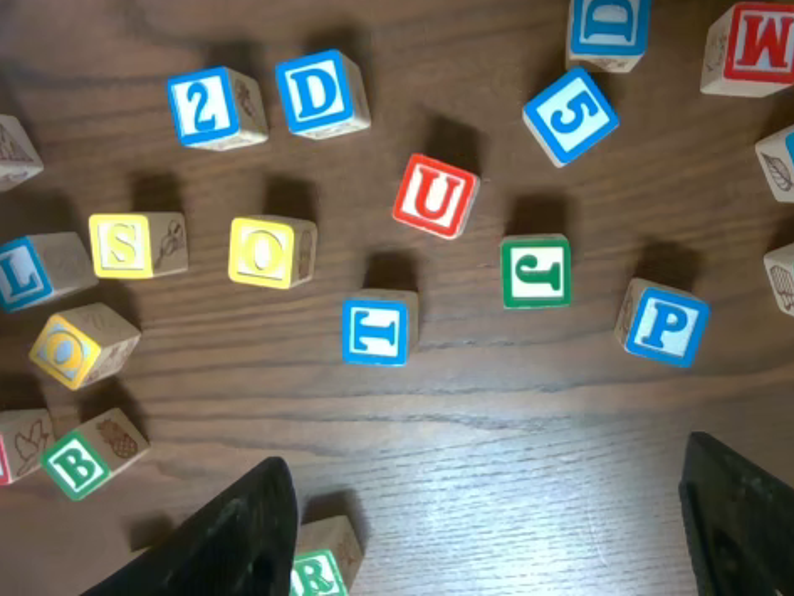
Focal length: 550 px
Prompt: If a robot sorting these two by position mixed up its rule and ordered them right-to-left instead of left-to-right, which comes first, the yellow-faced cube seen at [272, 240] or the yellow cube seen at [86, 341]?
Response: the yellow-faced cube

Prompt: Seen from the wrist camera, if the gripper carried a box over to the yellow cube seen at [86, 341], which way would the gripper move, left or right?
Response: left

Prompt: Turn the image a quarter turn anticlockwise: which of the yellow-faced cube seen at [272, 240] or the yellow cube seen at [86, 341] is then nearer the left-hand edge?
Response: the yellow-faced cube

